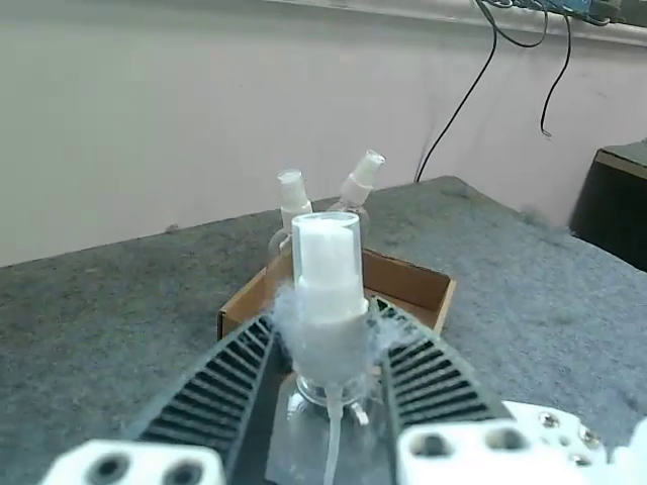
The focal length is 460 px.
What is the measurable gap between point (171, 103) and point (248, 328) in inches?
14.84

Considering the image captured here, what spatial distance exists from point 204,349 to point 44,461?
0.409 feet

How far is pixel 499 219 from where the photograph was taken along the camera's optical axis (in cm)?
64.0

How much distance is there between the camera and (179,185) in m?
0.485

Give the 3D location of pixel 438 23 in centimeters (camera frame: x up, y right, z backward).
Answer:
(28.2, 14.9, -59.5)

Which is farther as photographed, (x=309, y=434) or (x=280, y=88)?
(x=280, y=88)

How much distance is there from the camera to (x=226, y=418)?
91 millimetres

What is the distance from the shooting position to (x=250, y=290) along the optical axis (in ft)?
1.205

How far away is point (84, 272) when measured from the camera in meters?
0.425

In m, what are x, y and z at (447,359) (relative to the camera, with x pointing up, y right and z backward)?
(-0.026, 0.027, -0.102)

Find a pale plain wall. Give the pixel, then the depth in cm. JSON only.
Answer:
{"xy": [151, 122], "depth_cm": 43.6}

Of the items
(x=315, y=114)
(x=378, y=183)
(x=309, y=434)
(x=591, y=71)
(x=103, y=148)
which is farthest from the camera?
(x=591, y=71)

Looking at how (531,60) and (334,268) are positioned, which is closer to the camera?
(334,268)

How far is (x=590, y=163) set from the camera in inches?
40.03

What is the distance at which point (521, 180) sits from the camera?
88.5 centimetres

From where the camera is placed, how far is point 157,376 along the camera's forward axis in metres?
0.331

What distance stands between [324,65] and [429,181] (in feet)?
0.956

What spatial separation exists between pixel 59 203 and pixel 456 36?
1.737ft
